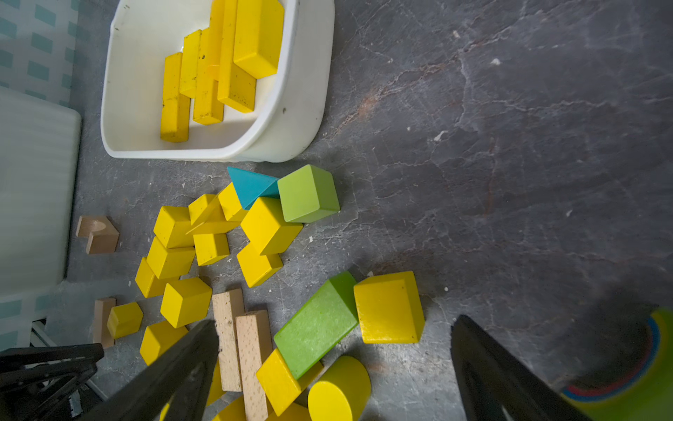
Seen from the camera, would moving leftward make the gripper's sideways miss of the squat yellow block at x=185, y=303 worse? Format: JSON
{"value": "no"}
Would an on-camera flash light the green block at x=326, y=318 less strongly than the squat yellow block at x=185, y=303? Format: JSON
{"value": "no"}
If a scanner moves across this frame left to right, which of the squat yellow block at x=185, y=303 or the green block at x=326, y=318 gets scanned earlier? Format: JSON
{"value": "the squat yellow block"}
